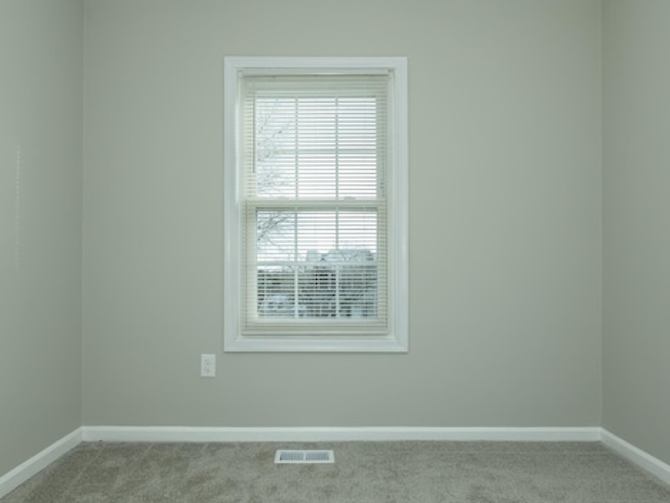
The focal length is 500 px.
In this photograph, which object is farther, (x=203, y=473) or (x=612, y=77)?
(x=612, y=77)

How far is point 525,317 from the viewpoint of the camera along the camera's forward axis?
9.87 ft

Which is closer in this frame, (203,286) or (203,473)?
(203,473)

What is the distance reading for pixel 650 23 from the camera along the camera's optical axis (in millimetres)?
2632

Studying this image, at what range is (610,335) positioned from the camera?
2.92 m

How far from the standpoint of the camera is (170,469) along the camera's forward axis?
2488 millimetres

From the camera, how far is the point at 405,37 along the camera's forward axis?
3.06 m

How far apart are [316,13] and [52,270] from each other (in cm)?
209

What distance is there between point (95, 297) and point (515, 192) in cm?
257

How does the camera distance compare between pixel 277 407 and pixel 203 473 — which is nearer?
pixel 203 473

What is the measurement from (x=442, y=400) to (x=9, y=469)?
7.41 feet

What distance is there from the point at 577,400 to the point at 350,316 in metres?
1.43

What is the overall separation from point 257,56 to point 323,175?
2.62 feet

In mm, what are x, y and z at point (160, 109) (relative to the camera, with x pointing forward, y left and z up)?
(2998, 1040, 845)

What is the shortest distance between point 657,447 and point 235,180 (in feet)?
8.69

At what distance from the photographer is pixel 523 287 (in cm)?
301

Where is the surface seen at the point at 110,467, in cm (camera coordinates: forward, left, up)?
(250, 114, -110)

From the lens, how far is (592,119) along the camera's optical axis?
9.99ft

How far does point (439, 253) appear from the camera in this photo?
9.90ft

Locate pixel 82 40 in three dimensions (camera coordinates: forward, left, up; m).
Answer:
(2.98, 1.50, 1.24)

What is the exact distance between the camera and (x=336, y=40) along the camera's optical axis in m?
3.04
